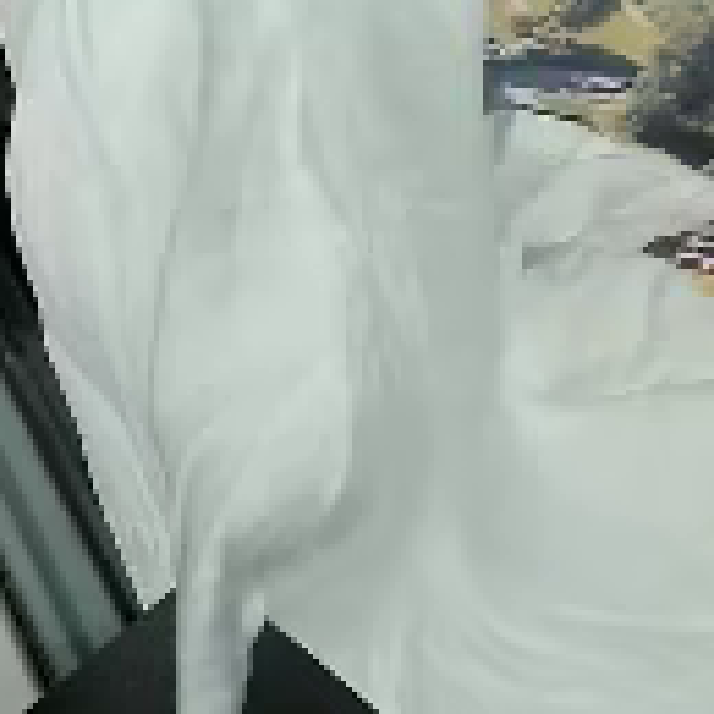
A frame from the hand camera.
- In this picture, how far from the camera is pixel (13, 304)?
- That's 0.620 metres.
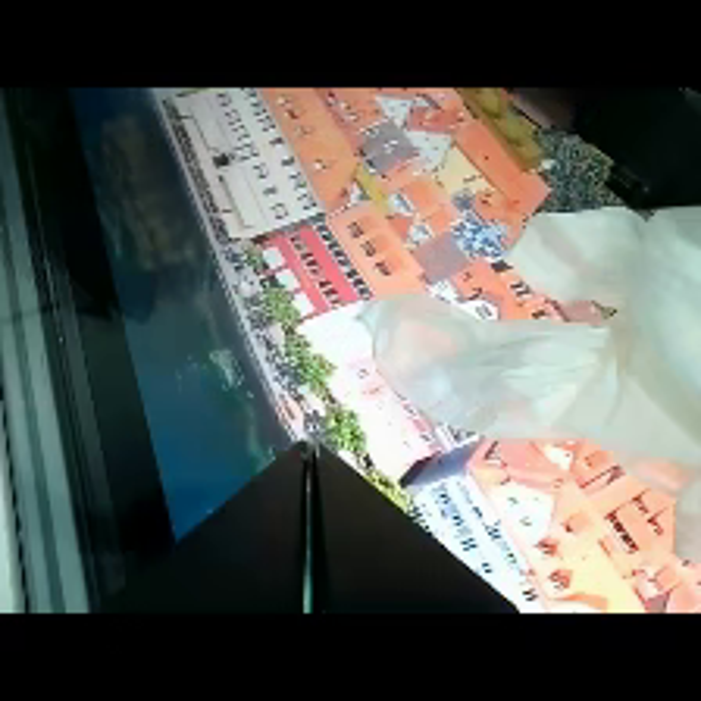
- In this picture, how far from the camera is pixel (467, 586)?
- That's 0.145 metres.
